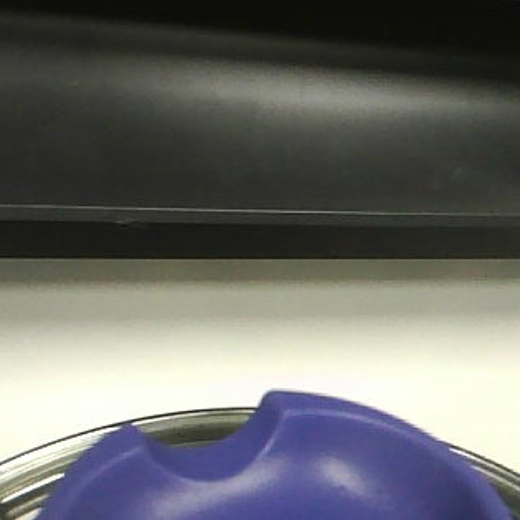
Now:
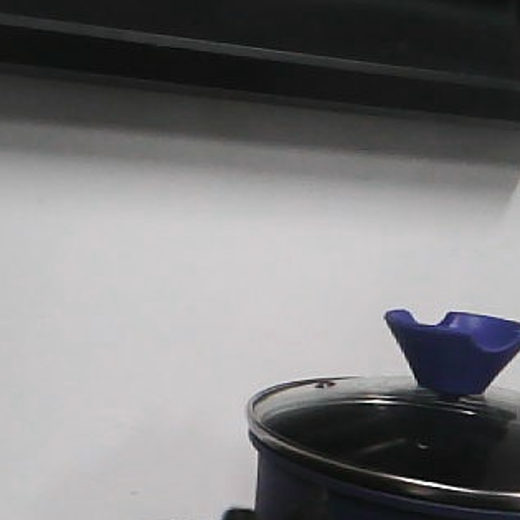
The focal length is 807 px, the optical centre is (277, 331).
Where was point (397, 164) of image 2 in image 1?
[452, 295]
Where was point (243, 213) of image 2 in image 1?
[257, 372]
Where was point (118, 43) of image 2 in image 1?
[80, 222]
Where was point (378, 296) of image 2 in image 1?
hidden
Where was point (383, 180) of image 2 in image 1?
[435, 317]
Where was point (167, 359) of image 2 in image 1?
out of view
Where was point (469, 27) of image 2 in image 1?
out of view
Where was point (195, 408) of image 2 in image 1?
out of view
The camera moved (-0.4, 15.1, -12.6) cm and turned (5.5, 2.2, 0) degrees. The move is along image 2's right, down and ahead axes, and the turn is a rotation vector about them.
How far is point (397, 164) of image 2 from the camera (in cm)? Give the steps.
In image 1: (452, 295)
Lens distortion: small
Corrected for the turn = (452, 295) rotated by (-5.5, -2.2, 0) degrees = (420, 373)
Parallax in y = 373 - 164 = 209 px
Pixels from centre = 373 - 331 = 42 px
Depth = (focal length * move down - pixels from centre * move ahead) / parallax = (807 * 15.1 - 42 * (-12.6)) / 209 = (12185.7 - (-529.2)) / 209 = 12714.9 / 209 = 60.8 cm
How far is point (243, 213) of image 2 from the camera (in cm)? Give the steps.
In image 1: (257, 372)
Lens distortion: small
Corrected for the turn = (257, 372) rotated by (-5.5, -2.2, 0) degrees = (226, 450)
Parallax in y = 450 - 213 = 237 px
Pixels from centre = 450 - 331 = 119 px
Depth = (focal length * move down - pixels from centre * move ahead) / parallax = (807 * 15.1 - 119 * (-12.6)) / 237 = (12185.7 - (-1499.4)) / 237 = 13685.1 / 237 = 57.7 cm
